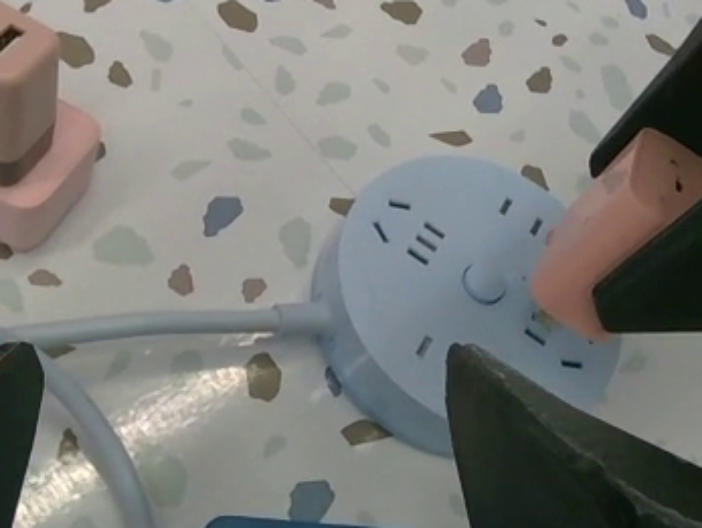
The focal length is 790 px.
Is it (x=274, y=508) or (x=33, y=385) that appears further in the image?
(x=274, y=508)

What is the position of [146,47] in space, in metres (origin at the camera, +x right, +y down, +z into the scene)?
(-0.080, -0.085, 0.300)

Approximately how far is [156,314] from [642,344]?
0.183 meters

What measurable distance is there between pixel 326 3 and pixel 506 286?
0.156 metres

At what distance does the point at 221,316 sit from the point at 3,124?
8.9 centimetres

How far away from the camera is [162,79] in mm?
296

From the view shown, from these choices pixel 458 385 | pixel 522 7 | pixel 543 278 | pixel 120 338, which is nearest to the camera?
pixel 458 385

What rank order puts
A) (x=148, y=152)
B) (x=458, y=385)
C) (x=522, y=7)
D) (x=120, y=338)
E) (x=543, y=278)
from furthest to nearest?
(x=522, y=7), (x=148, y=152), (x=120, y=338), (x=543, y=278), (x=458, y=385)

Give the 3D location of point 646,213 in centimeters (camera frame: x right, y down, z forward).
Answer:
(7.0, -1.2, 19.4)

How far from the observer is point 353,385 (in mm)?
250

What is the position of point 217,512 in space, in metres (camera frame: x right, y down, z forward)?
(-0.039, 0.073, 0.232)

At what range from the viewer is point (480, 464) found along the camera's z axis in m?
0.128

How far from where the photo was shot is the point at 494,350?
0.252 meters

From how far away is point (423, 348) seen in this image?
245 millimetres

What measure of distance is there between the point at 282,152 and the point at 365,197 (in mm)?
50

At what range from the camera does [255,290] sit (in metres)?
0.268

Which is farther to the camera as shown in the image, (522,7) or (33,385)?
(522,7)

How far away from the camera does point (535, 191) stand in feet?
0.944

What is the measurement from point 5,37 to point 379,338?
0.135 m

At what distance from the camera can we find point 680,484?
8.6 centimetres

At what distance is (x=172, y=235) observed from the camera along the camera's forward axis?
268mm

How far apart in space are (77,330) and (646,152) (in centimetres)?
16.6

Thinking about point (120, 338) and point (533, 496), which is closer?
point (533, 496)
